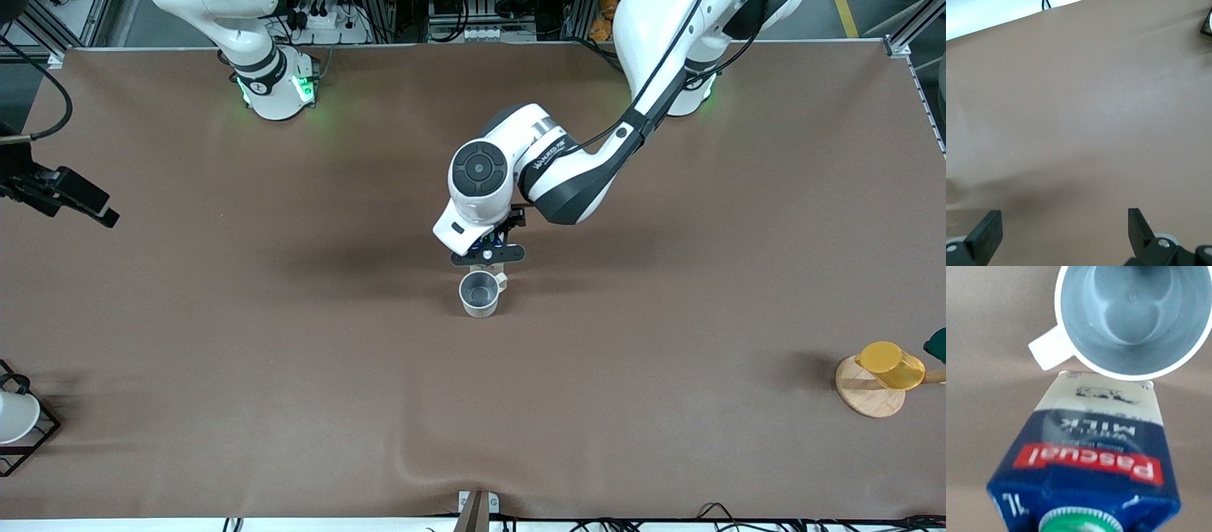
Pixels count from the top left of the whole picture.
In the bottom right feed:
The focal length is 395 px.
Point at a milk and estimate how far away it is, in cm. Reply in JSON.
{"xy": [1088, 489], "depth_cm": 13.8}
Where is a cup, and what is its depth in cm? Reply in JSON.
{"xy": [1135, 294], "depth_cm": 28.3}
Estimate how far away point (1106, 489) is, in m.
0.139
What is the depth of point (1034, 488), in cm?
13.8
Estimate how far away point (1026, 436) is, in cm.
17.9
